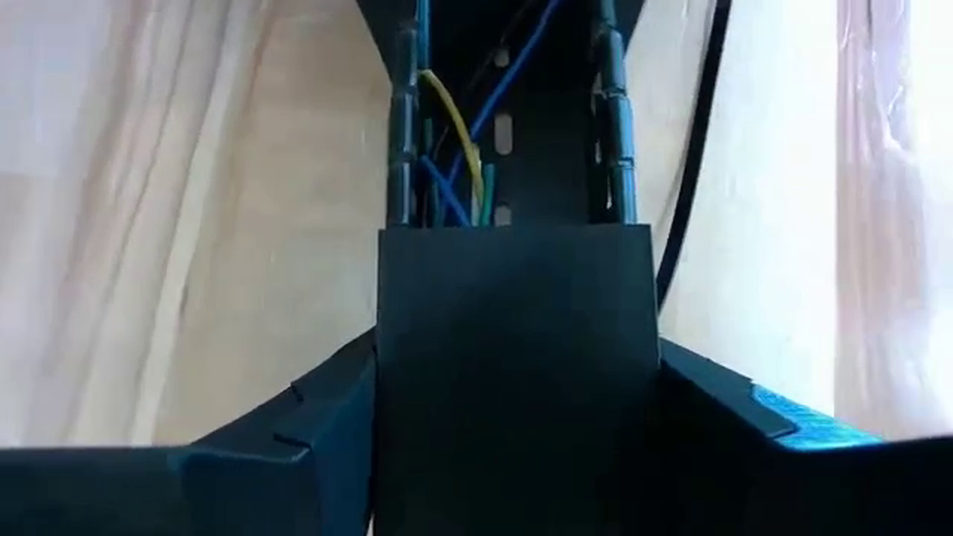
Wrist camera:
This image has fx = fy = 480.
> Compute the lateral displacement of the plain black plastic strip at column 716, row 42 from the center of the fingertips. Answer in centimeters.
right 6.0 cm
> Estimate how much forward motion is left before the fingertips draw even with the plain black plastic strip at column 716, row 42. Answer in centimeters.
6.0 cm
